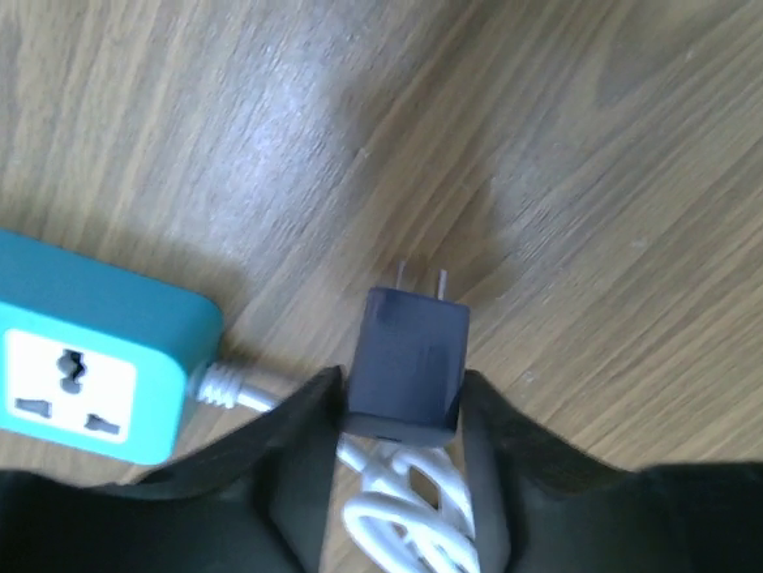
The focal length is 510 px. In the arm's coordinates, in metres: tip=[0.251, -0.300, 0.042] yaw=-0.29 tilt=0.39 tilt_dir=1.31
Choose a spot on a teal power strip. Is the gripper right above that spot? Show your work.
Teal power strip: at (91, 353)
Where the gripper would land: (400, 376)
Offset right in the image ≈ -0.084 m
Offset up in the image ≈ 0.012 m
Image right, in the arm's axes = (cos(yaw), sin(yaw)) = (cos(-0.29), sin(-0.29)) = (0.958, -0.286)
Image up, in the arm's axes = (-sin(yaw), cos(yaw)) = (0.286, 0.958)
Move = offset right × image right + offset up × image up = -0.084 × (0.958, -0.286) + 0.012 × (0.286, 0.958) = (-0.077, 0.036) m
Target = tip + move = (0.251, -0.300) + (-0.077, 0.036) = (0.174, -0.264) m
Length of the move = √((-0.077)² + 0.036²) = 0.085 m
Lined up (within 0.02 m)? 0.085 ≥ 0.02, so no
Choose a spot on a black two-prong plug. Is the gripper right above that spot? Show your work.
Black two-prong plug: at (411, 353)
Where the gripper would land: (400, 376)
Offset right in the image ≈ 0.003 m
Offset up in the image ≈ 0.014 m
Image right, in the arm's axes = (cos(yaw), sin(yaw)) = (cos(-0.29), sin(-0.29)) = (0.958, -0.286)
Image up, in the arm's axes = (-sin(yaw), cos(yaw)) = (0.286, 0.958)
Move = offset right × image right + offset up × image up = 0.003 × (0.958, -0.286) + 0.014 × (0.286, 0.958) = (0.007, 0.013) m
Target = tip + move = (0.251, -0.300) + (0.007, 0.013) = (0.258, -0.287) m
Length of the move = √(0.007² + 0.013²) = 0.015 m
Lined up (within 0.02 m)? 0.015 < 0.02, so yes
